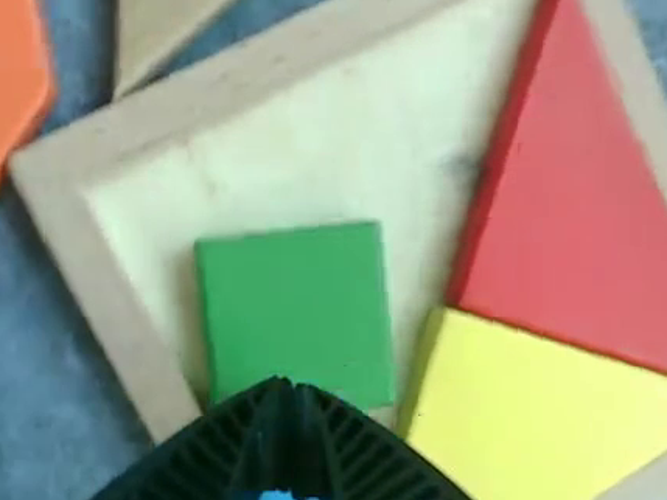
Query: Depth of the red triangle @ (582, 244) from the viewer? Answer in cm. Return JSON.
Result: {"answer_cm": 14.2}
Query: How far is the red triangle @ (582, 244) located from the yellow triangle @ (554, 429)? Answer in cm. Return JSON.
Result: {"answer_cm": 3.8}
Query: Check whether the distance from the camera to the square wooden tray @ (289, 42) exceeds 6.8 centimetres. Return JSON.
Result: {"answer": true}
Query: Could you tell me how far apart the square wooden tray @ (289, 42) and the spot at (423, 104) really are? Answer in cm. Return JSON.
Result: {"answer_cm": 3.0}
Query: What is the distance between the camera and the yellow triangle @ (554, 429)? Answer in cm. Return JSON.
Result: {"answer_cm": 14.0}
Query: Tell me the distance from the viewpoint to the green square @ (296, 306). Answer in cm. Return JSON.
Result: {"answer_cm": 13.1}
